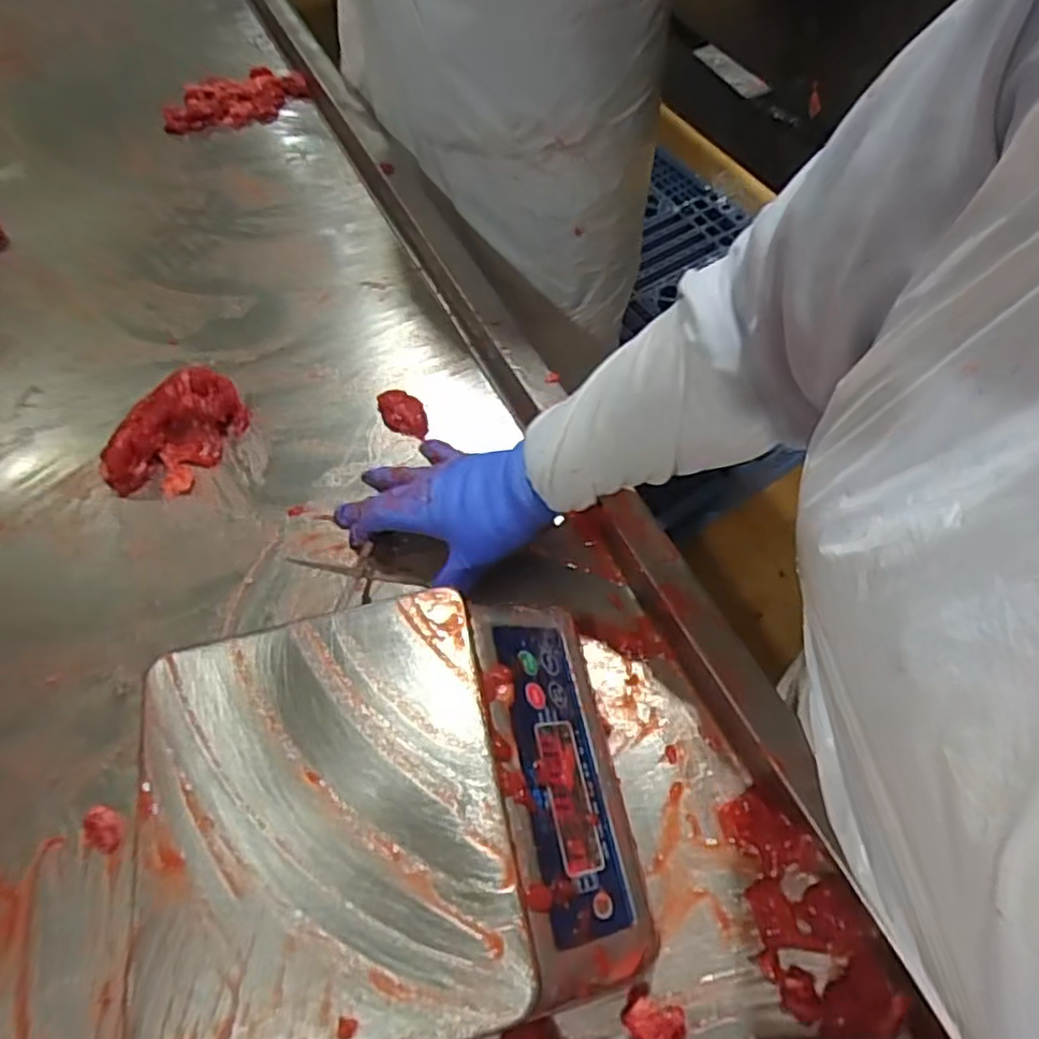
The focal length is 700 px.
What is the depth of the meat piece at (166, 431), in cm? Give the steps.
Endpoints: (115, 494), (231, 380)
Actual span ~ 14.2 cm
Span in the image = sqrt((231 - 115)**2 + (494 - 380)**2) = 163 px
Distance from the camera = focal length * actual span / span in the image = 700 * 14.2 / 163 = 61.0 cm
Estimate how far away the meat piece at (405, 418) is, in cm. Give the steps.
Endpoints: (379, 415), (427, 415)
Actual span ~ 4.3 cm
Span in the image = 427 - 379 = 48 px
Distance from the camera = focal length * actual span / span in the image = 700 * 4.3 / 48 = 62.7 cm
